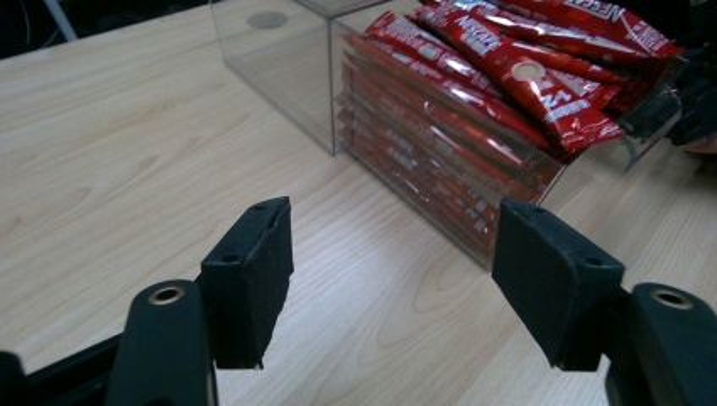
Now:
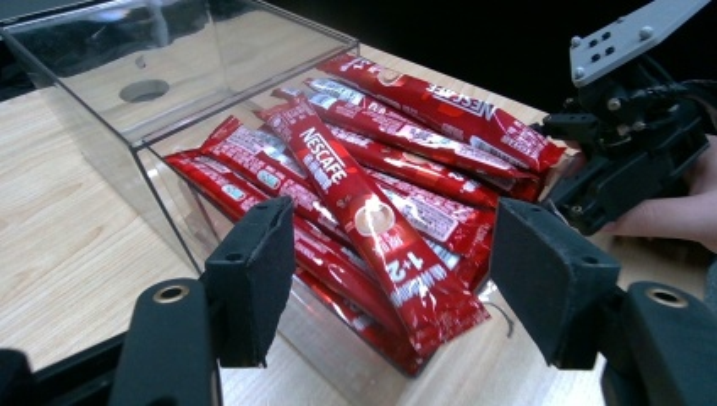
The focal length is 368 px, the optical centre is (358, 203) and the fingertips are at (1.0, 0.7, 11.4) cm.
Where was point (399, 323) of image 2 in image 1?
[550, 135]
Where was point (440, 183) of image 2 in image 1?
[570, 65]
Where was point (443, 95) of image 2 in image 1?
[574, 1]
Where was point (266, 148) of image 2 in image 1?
[422, 32]
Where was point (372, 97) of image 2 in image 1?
[504, 7]
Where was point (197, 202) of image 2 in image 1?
[362, 73]
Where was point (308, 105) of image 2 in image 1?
[455, 5]
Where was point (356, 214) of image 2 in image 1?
[513, 67]
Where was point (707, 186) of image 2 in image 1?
out of view
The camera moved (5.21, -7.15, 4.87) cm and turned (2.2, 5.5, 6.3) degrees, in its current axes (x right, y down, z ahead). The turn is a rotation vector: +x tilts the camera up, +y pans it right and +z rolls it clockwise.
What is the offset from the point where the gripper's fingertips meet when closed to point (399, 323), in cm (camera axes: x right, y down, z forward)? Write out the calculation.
In image 1: (550, 135)
Lens distortion: small
Without the rotation = (550, 135) rotated by (-2.2, -5.5, -6.3) degrees = (499, 134)
Parallax in y = 134 - 323 = -189 px
Pixels from centre = 134 - 203 = -69 px
Depth = (focal length * move down - pixels from centre * move ahead) / parallax = (368 * (-7.15) - (-69) * 4.87) / (-189) = (-2631.2 - (-336.03)) / (-189) = -2295.17 / (-189) = 12.1 cm
Right of the camera = (x - centre x) * depth / focal length = (399 - 358) * 12.1 / 368 = 1.3 cm
Down from the camera = (y - centre y) * depth / focal length = (323 - 203) * 12.1 / 368 = 3.9 cm
Offset = (right, down, depth) - fingertips = (1.3, 3.9, 12.1) - (1.0, 0.7, 11.4) = (0.3, 3.2, 0.7) cm
Is that point where the fingertips would close? no
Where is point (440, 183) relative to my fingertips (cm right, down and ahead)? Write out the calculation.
In image 1: (570, 65)
Lens distortion: small
Without the rotation = (570, 65) rotated by (-2.2, -5.5, -6.3) degrees = (508, 68)
Parallax in y = 68 - 183 = -115 px
Pixels from centre = 68 - 203 = -135 px
Depth = (focal length * move down - pixels from centre * move ahead) / parallax = (368 * (-7.15) - (-135) * 4.87) / (-115) = (-2631.2 - (-657.45)) / (-115) = -1973.75 / (-115) = 17.2 cm
Right of the camera = (x - centre x) * depth / focal length = (440 - 358) * 17.2 / 368 = 3.8 cm
Down from the camera = (y - centre y) * depth / focal length = (183 - 203) * 17.2 / 368 = -0.9 cm
Offset = (right, down, depth) - fingertips = (3.8, -0.9, 17.2) - (1.0, 0.7, 11.4) = (2.8, -1.6, 5.8) cm
Is that point where the fingertips would close? no
